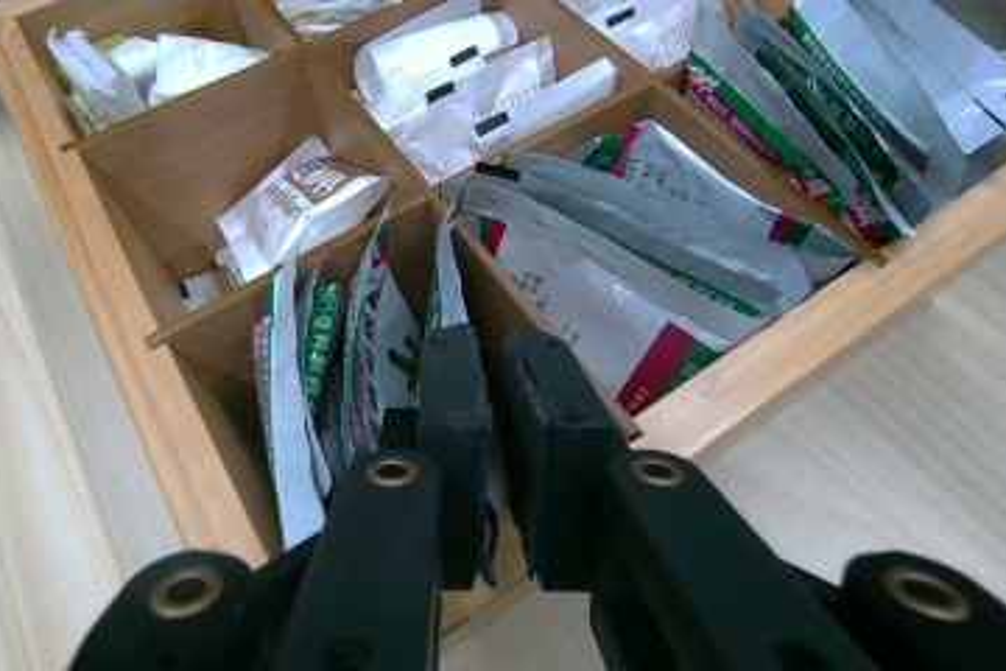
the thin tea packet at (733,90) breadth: 1.4 cm
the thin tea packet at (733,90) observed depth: 15.1 cm
